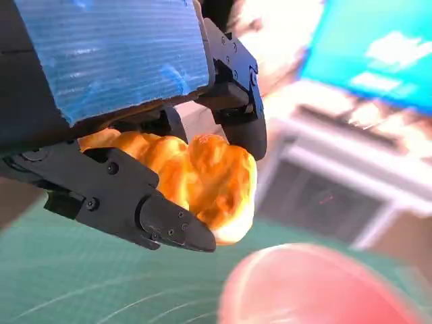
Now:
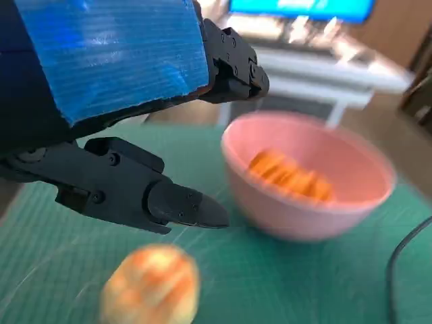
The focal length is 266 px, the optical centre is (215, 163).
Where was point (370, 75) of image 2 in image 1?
out of view
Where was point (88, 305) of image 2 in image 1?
out of view
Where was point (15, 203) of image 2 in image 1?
out of view
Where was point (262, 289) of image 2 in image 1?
out of view
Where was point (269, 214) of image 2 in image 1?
out of view
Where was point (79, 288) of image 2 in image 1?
out of view
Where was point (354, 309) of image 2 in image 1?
out of view
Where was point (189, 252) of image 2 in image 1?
out of view
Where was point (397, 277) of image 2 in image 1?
out of view
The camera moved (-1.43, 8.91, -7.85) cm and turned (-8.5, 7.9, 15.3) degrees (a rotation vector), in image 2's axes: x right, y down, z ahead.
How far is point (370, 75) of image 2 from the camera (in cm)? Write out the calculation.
Same point in image 1: out of view, so can't triangulate
Depth ≈ 97.3 cm
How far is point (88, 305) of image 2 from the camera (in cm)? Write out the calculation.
Same point in image 1: out of view, so can't triangulate
Depth ≈ 22.4 cm
